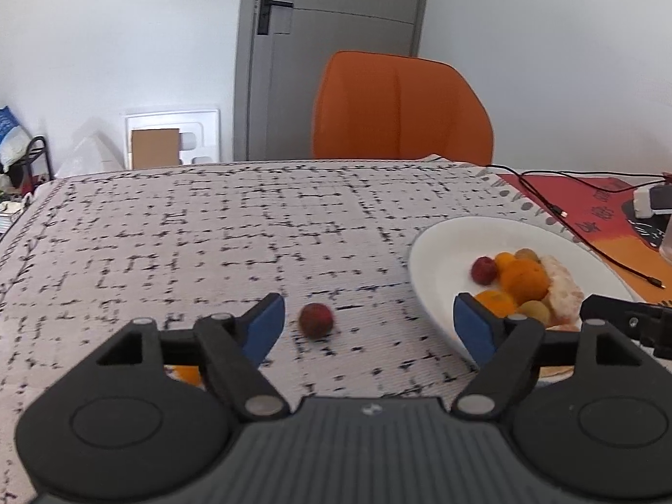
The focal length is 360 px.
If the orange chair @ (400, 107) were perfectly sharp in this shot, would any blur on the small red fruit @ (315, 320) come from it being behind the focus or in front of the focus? in front of the focus
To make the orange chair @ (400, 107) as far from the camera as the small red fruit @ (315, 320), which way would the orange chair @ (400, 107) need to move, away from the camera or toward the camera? toward the camera
